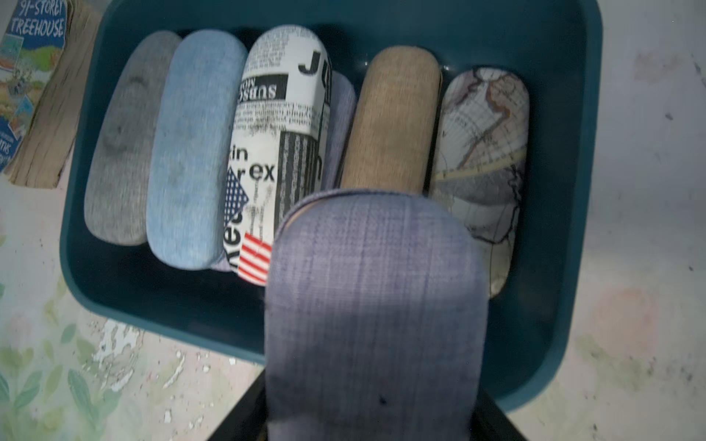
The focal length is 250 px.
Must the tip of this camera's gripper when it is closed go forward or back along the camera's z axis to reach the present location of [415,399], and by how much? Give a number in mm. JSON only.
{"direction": "back", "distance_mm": 32}

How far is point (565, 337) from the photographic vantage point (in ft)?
0.417

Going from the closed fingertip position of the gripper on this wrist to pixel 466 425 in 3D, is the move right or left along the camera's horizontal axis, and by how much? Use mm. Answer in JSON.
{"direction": "right", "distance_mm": 28}

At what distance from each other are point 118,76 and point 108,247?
13.5 cm

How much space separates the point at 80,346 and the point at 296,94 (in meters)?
0.356

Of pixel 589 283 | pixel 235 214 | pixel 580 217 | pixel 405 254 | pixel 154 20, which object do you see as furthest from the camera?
pixel 154 20

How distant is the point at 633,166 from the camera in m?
0.187

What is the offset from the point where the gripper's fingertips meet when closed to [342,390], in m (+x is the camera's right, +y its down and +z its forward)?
(-0.004, -0.010, -0.030)

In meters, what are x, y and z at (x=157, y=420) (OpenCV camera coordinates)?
(-0.199, 0.184, 0.251)

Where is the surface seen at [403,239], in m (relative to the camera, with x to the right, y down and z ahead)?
(0.012, 0.003, 0.062)

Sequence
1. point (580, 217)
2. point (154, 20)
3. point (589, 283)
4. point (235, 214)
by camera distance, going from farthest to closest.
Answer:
point (154, 20), point (589, 283), point (235, 214), point (580, 217)

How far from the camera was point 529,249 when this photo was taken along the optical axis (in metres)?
0.163

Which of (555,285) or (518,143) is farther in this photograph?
(518,143)

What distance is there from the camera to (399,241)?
0.202 feet

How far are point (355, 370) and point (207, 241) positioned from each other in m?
0.152

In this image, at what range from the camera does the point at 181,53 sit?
17.9 cm

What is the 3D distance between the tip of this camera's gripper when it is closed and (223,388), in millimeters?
215

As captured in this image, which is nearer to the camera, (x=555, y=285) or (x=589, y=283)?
(x=555, y=285)

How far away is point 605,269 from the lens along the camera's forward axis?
186mm

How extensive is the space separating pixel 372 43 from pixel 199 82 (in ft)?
0.455

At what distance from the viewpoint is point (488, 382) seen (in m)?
0.143

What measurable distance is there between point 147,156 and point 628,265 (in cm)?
36.9

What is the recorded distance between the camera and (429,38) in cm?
19.9

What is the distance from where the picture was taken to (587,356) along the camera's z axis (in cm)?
18.5

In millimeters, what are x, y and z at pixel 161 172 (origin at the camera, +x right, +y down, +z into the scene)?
(-137, -35, 176)

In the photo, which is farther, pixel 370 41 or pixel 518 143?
pixel 370 41
